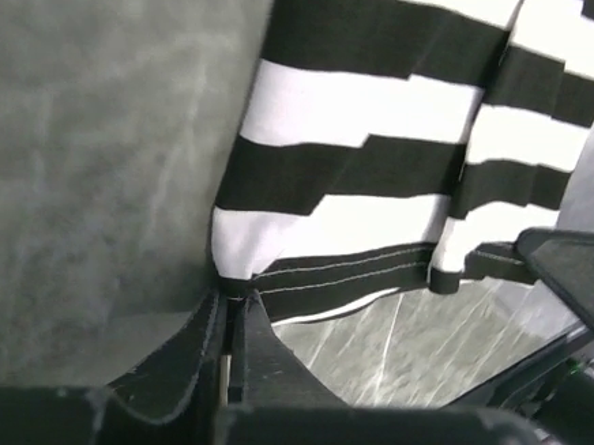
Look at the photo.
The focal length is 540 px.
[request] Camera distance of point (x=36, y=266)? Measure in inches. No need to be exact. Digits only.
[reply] 4
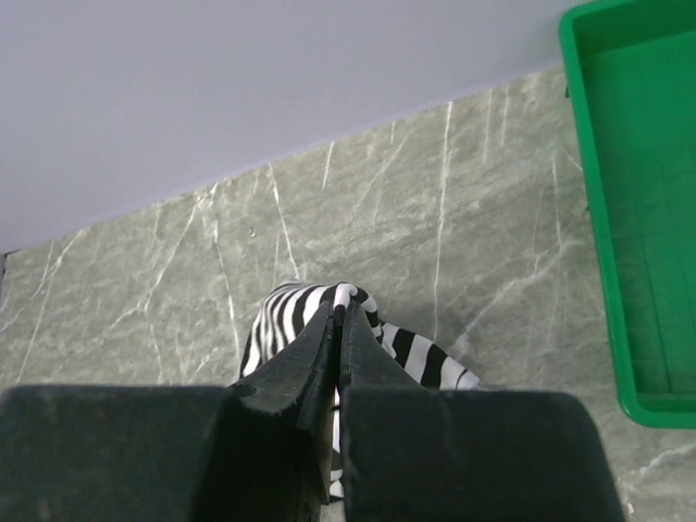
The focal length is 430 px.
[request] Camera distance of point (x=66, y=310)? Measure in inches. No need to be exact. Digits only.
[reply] 25
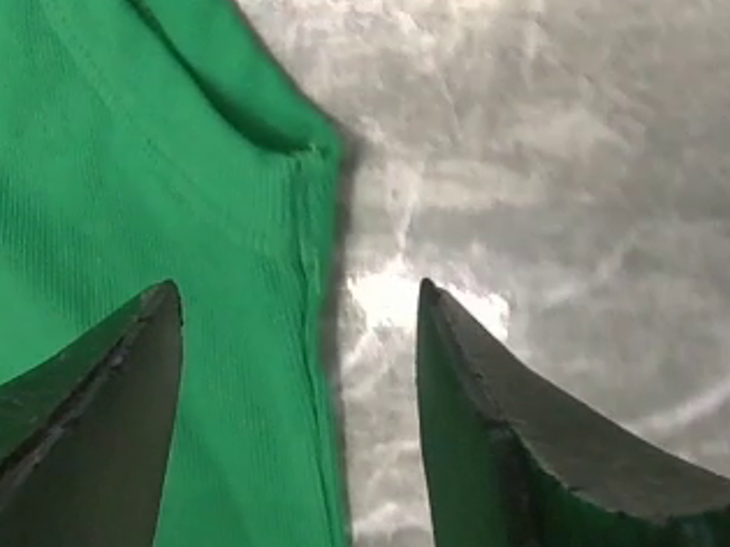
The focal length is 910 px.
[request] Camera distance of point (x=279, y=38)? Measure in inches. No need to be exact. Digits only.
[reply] 8
